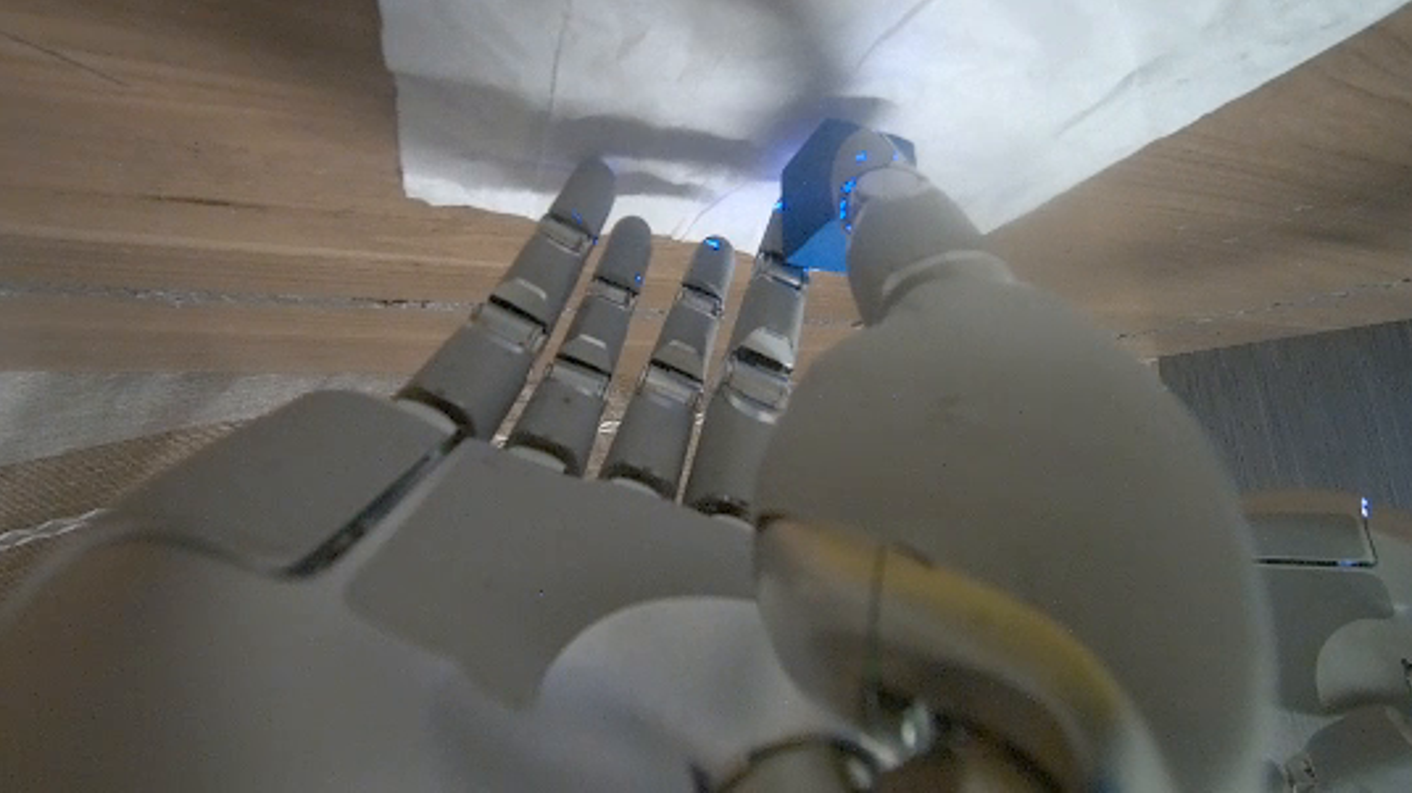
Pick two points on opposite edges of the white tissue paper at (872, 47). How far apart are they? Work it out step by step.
True size ≈ 21.9 cm
Edge pixels: (385, 47), (1329, 47)
Size in pixels = 1329 - 385 = 944 px
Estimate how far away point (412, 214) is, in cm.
21.0
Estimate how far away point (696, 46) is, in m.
0.131
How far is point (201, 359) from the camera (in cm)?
43.5
